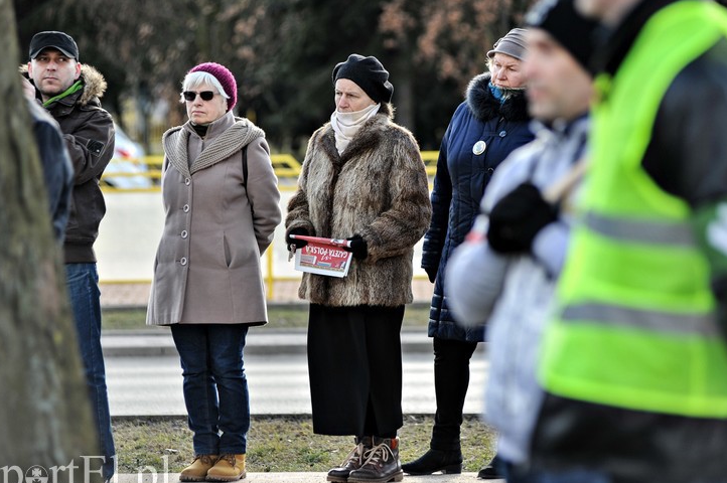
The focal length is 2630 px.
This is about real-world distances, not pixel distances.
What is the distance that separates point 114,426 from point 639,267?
11.4 meters

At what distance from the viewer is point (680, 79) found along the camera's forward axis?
4.68 meters

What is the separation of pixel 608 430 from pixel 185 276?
299 inches

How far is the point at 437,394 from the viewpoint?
1262 centimetres

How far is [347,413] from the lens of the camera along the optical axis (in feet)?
39.7

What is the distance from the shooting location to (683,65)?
4.69 meters

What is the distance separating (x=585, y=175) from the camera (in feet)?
16.9

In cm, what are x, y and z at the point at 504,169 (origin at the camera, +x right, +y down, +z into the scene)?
(32, -16, 596)

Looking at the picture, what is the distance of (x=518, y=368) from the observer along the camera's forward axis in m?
5.32

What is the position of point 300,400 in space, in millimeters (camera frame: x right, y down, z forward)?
(-429, 1088, 17937)

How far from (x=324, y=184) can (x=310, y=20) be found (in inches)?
2160

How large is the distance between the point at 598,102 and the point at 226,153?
290 inches

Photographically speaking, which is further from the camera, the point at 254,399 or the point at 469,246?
the point at 254,399

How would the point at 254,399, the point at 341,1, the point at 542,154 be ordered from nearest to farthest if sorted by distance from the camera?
1. the point at 542,154
2. the point at 254,399
3. the point at 341,1

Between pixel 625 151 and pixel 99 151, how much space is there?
6.89 metres

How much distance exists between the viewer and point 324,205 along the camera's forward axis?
40.6 feet

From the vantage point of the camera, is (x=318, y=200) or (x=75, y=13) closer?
(x=318, y=200)

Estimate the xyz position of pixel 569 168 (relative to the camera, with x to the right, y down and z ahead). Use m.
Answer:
(0.43, -0.15, 5.52)

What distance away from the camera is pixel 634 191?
472cm

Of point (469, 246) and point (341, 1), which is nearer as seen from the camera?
point (469, 246)

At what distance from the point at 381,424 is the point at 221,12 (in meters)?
53.2

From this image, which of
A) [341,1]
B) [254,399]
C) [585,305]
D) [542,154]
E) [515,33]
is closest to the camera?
[585,305]

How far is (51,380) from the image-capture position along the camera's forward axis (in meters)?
5.82
